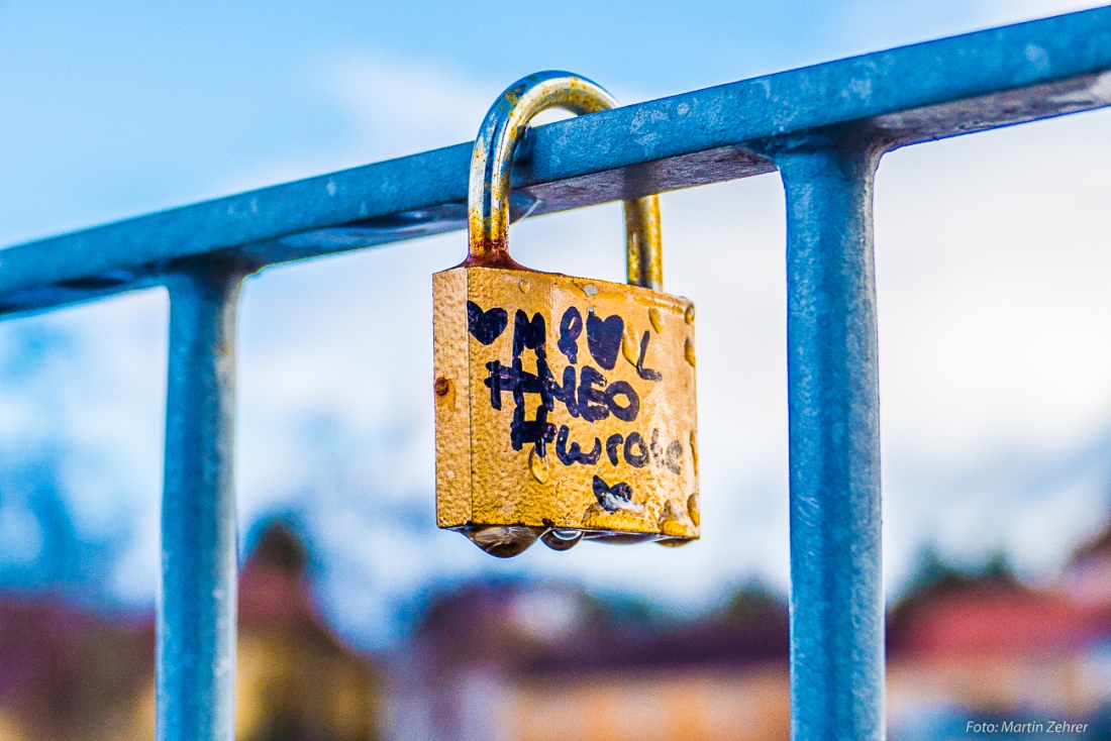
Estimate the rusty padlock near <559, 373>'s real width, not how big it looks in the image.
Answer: 40 millimeters
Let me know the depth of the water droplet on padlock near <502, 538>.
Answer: 317 millimeters
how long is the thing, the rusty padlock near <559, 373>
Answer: 71 millimeters
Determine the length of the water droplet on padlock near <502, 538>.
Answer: 12 millimeters
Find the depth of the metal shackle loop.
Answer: 328 millimeters
